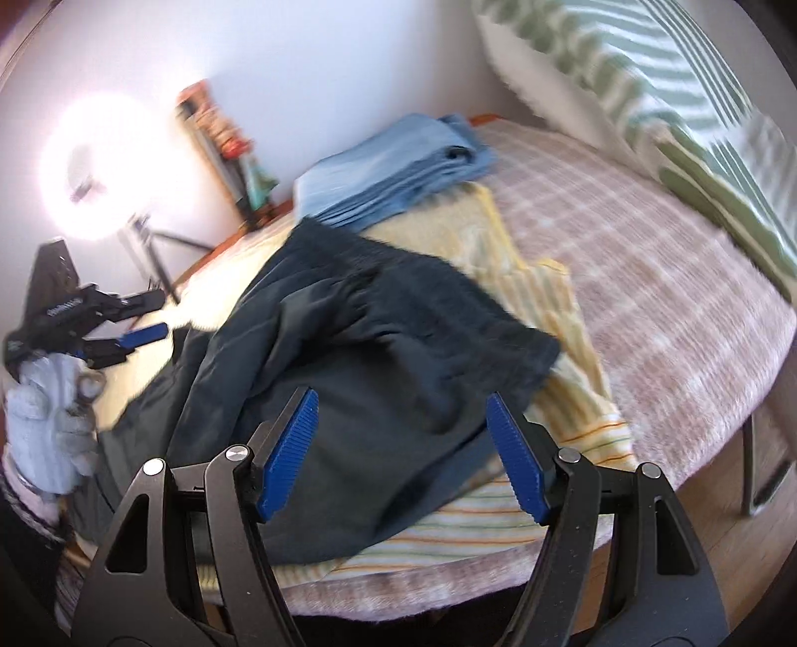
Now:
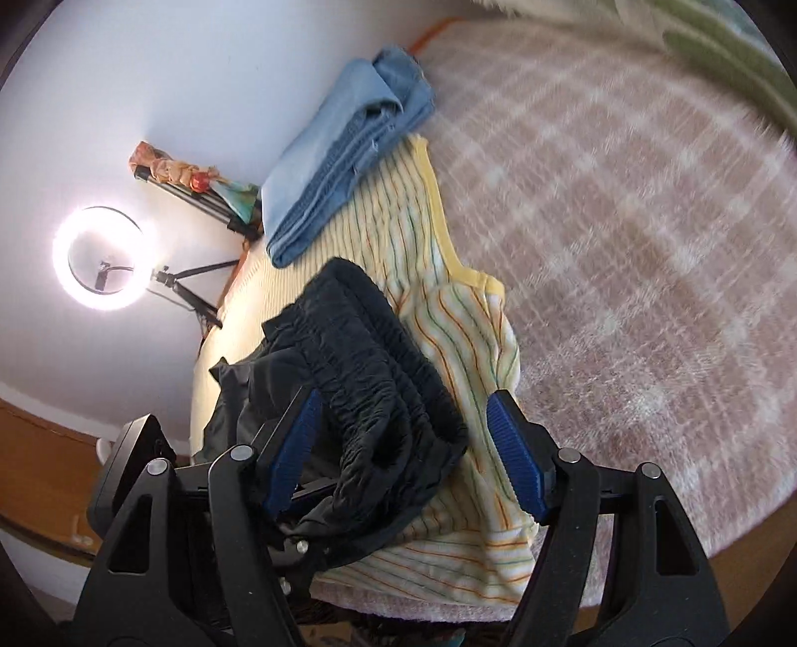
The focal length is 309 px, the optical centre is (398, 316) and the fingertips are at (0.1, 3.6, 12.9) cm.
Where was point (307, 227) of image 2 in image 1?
[356, 220]
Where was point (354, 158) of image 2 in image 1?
[424, 181]
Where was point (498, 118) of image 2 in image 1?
[545, 191]
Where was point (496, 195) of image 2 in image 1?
[548, 233]
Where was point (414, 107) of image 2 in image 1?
[479, 164]
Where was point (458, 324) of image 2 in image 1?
[537, 292]
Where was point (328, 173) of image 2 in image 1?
[398, 183]
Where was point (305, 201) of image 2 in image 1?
[364, 197]
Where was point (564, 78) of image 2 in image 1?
[591, 180]
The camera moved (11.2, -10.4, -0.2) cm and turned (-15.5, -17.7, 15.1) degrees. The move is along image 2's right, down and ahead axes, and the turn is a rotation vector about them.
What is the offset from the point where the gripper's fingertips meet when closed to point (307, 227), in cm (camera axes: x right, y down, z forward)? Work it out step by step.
Match in image 1: (356, 220)
Lens distortion: small
Corrected for the turn = (356, 220) rotated by (15.5, 17.7, -15.1) degrees = (414, 122)
Parallax in x = 414 − 307 = 107 px
Pixels from centre = 414 − 398 = 16 px
Depth = (focal length × move right − pixels from centre × move ahead) ÷ parallax = (309 × 11.2 − 16 × (-0.2)) ÷ 107 = (3460.8 − (-3.2)) ÷ 107 = 3464 ÷ 107 = 32.4 cm
Right of the camera ≈ -10.2 cm
Down from the camera ≈ -9.9 cm
From the fingertips = (right, down, depth) − fingertips = (-10.2, -9.9, 32.4) − (0.1, 3.6, 12.9) = (-10.3, -13.5, 19.5) cm
Would the fingertips close on that exact spot? no
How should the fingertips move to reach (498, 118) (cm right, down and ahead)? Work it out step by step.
Match in image 1: (545, 191)
Lens distortion: too large to triangulate
Depth by eye ≈ 18.9 cm
Right of the camera ≈ 7.6 cm
Down from the camera ≈ -15.0 cm
From the fingertips = (right, down, depth) − fingertips = (7.6, -15.0, 18.9) − (0.1, 3.6, 12.9) = (7.5, -18.6, 6.0) cm
Would the fingertips close on that exact spot? no
